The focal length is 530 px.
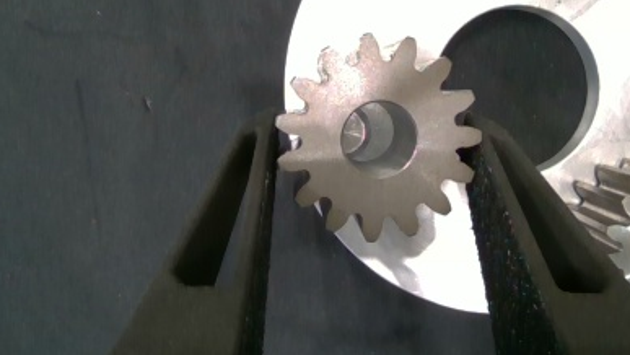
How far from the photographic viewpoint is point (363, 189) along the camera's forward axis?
104 mm

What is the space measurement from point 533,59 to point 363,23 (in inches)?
2.14

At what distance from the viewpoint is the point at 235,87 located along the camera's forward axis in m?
0.161

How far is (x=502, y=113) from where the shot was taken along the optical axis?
0.161 metres

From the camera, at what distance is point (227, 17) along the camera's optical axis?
0.158 metres

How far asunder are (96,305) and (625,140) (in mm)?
173

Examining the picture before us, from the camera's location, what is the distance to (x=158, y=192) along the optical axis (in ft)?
0.544

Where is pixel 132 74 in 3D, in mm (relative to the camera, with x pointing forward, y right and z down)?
(160, -56, -32)

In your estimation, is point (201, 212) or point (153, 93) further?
point (153, 93)

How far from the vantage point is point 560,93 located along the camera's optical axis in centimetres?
16.1

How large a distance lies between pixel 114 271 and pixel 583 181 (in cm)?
14.7

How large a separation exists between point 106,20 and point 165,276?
10.9 centimetres

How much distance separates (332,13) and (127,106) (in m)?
0.068

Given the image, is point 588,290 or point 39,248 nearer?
point 588,290

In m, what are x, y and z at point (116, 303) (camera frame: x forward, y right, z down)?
(0.172, -0.063, 0.040)

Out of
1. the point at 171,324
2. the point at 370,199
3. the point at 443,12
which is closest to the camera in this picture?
the point at 171,324

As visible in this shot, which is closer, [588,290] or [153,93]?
[588,290]

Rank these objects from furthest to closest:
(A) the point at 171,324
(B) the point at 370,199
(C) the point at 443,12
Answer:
(C) the point at 443,12, (B) the point at 370,199, (A) the point at 171,324

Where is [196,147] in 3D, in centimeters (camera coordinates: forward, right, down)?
(16.4, -3.7, -1.0)

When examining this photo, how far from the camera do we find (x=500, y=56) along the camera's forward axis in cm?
15.9

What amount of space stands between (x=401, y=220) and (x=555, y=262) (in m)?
0.029

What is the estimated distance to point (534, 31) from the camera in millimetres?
158

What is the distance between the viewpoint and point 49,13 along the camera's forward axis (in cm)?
15.7
